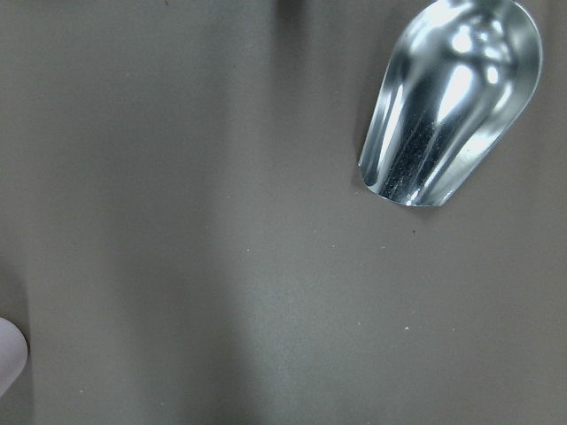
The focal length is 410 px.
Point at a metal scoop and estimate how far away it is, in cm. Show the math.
Pixel: (453, 97)
Endpoints: (384, 76), (513, 122)
Size in the image = √((513 − 384)² + (122 − 76)²) = 137 px
Physical size ≈ 9.7 cm
Depth = focal length × physical size ÷ size in the image = 410 × 9.7 ÷ 137 = 29.0 cm
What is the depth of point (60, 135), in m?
0.302
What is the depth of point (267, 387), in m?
0.332
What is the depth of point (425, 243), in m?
0.320
